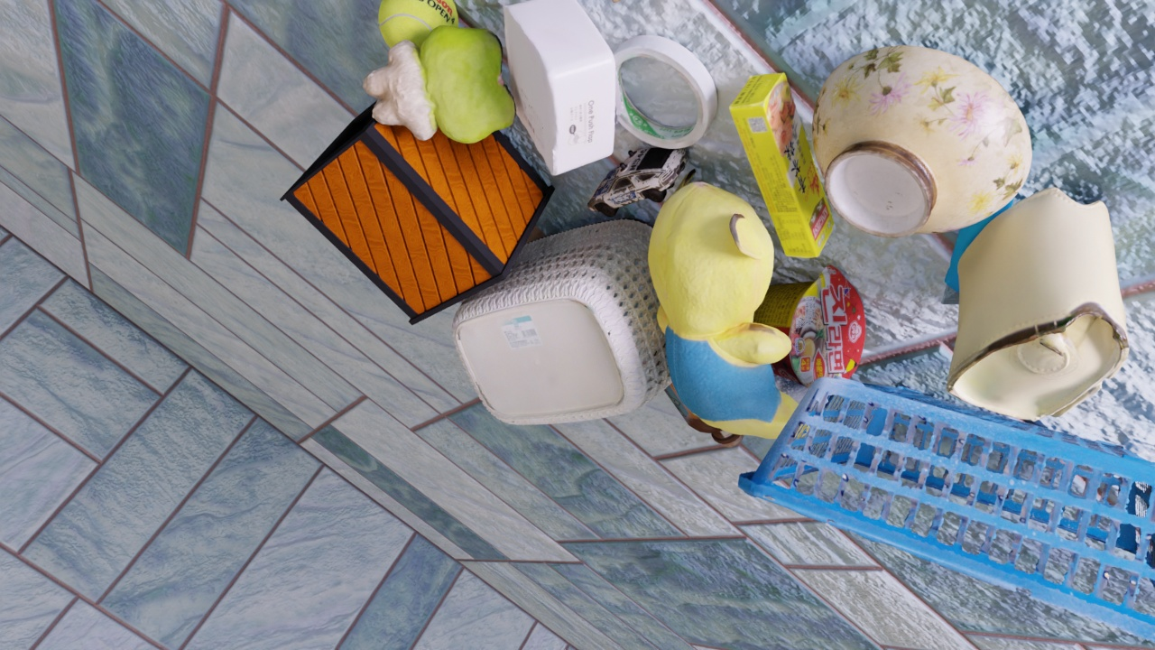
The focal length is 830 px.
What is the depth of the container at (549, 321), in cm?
83.0
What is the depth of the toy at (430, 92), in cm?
66.2
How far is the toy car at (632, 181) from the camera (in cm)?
71.6
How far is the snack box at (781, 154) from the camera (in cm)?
62.5
